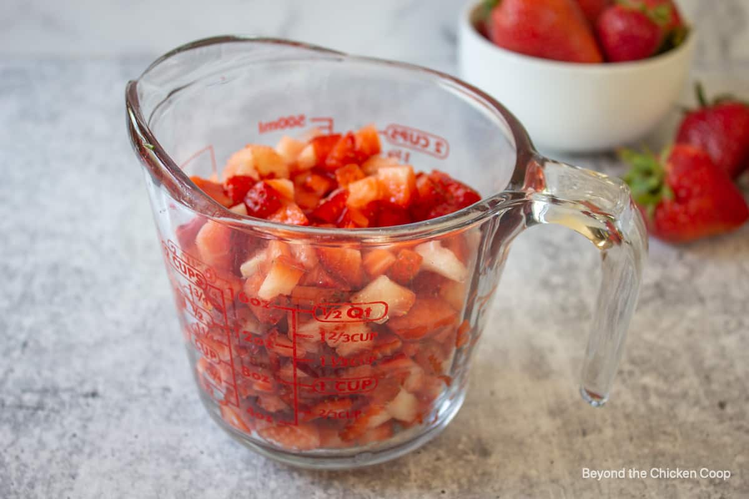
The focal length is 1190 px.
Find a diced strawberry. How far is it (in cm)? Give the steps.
Position in the image: (423, 319)
Edge pixels: (391, 330), (452, 309)
Size in pixels = sqrt((452 - 391)^2 + (330 - 309)^2) = 65 px
Real size ≈ 2.0 cm
Depth = focal length * real size / size in pixels = 1190 * 2.0 / 65 = 36.6 cm
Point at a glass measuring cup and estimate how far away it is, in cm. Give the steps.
Position in the image: (362, 321)
Edge pixels: (133, 145), (620, 351)
Size in pixels = sqrt((620 - 133)^2 + (351 - 145)^2) = 529 px
Real size ≈ 16.6 cm
Depth = focal length * real size / size in pixels = 1190 * 16.6 / 529 = 37.3 cm
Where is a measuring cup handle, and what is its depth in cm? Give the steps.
Position in the image: (614, 243)
Edge pixels: (576, 167), (607, 398)
Size in pixels = sqrt((607 - 576)^2 + (398 - 167)^2) = 233 px
Real size ≈ 7.1 cm
Depth = focal length * real size / size in pixels = 1190 * 7.1 / 233 = 36.3 cm
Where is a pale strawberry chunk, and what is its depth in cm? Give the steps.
Position in the image: (387, 295)
Edge pixels: (356, 293), (413, 301)
Size in pixels = sqrt((413 - 356)^2 + (301 - 293)^2) = 58 px
Real size ≈ 1.7 cm
Depth = focal length * real size / size in pixels = 1190 * 1.7 / 58 = 34.9 cm
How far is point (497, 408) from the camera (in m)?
0.433
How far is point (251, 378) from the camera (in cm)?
37.2
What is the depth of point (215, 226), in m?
0.345
